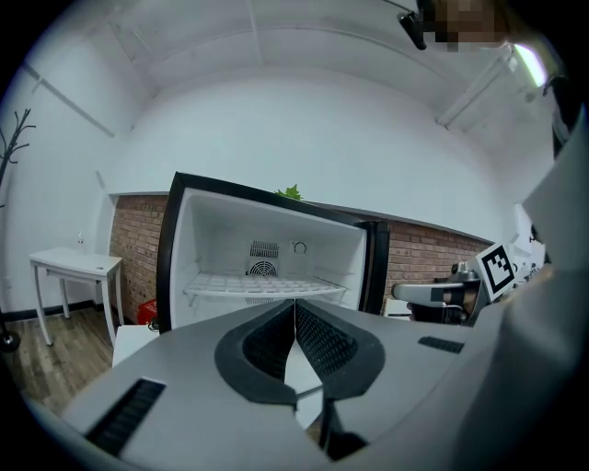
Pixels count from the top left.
Work out whether the spot at pixel (179, 166) or the spot at pixel (212, 181) is the more distant one.

spot at pixel (179, 166)

please estimate depth for the spot at pixel (343, 155)
I need it in millimetres. Just the number.

846

How far off is the spot at pixel (212, 181) from the spot at pixel (250, 171) (millimetres)? Just the number.

748

I want the one farther from the camera, the spot at pixel (401, 234) or the spot at pixel (298, 222).

spot at pixel (401, 234)

